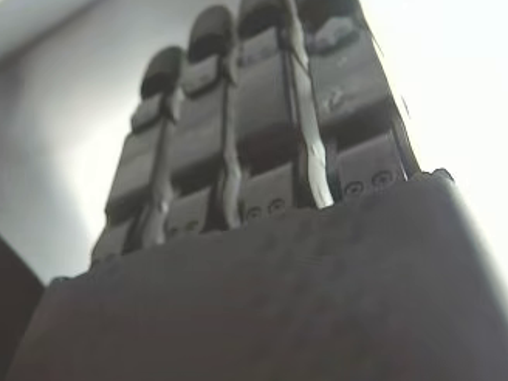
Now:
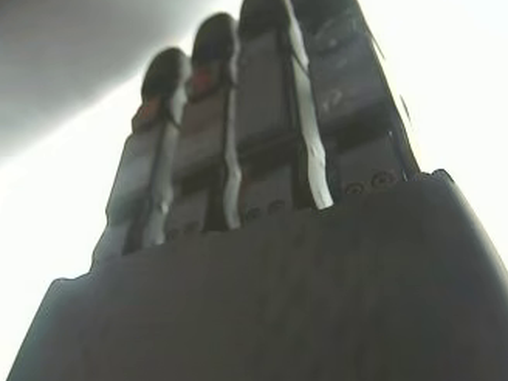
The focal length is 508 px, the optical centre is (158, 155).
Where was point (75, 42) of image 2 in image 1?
out of view
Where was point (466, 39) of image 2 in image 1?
out of view
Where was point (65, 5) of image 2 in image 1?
out of view
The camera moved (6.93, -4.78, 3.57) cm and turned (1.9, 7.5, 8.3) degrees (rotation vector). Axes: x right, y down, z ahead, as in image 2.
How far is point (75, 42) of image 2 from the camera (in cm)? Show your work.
Same point in image 1: out of view, so can't triangulate
Estimated depth ≈ 35.0 cm
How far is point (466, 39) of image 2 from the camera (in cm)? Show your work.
Same point in image 1: out of view, so can't triangulate
Estimated depth ≈ 27.8 cm
